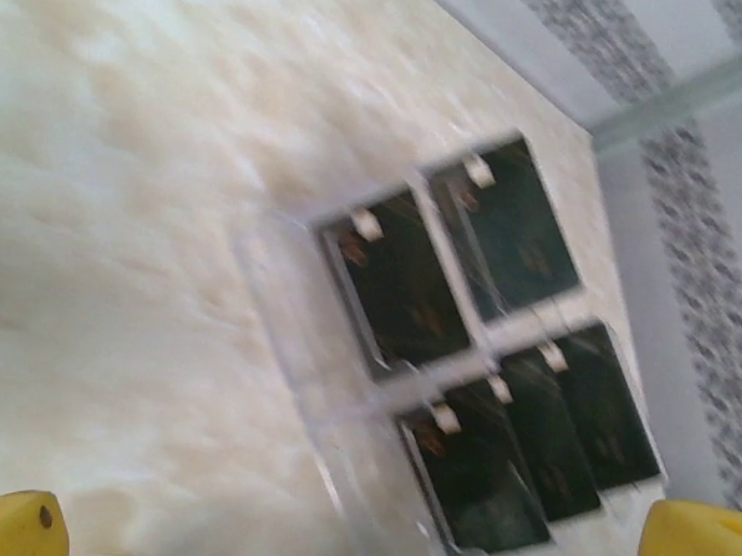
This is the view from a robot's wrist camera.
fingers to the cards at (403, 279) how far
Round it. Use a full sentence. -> Measured from the fingertips, the cards at (403, 279) is 0.19 meters away.
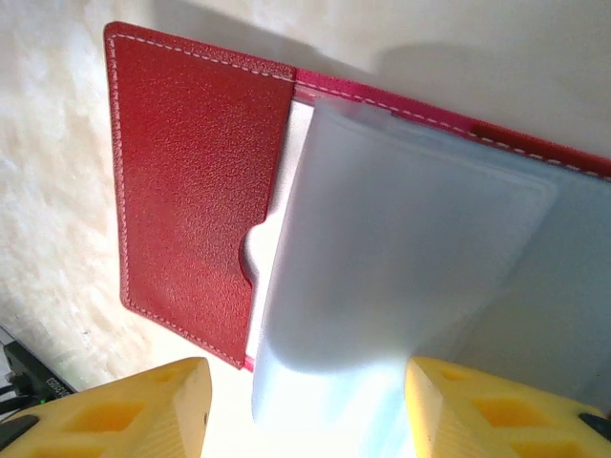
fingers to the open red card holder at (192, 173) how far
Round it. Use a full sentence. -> Measured from the fingertips, the open red card holder at (192, 173) is 0.07 meters away.
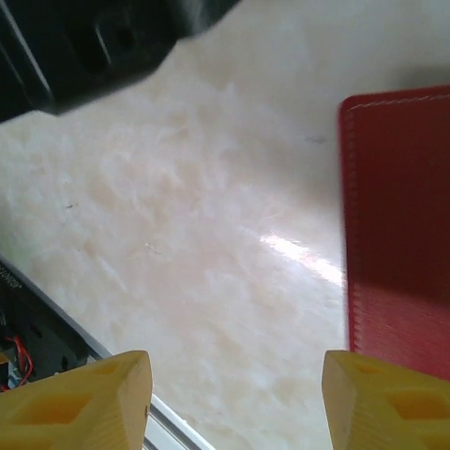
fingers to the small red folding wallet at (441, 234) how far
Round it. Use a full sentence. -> Measured from the fingertips, the small red folding wallet at (441, 234) is 0.07 meters away.
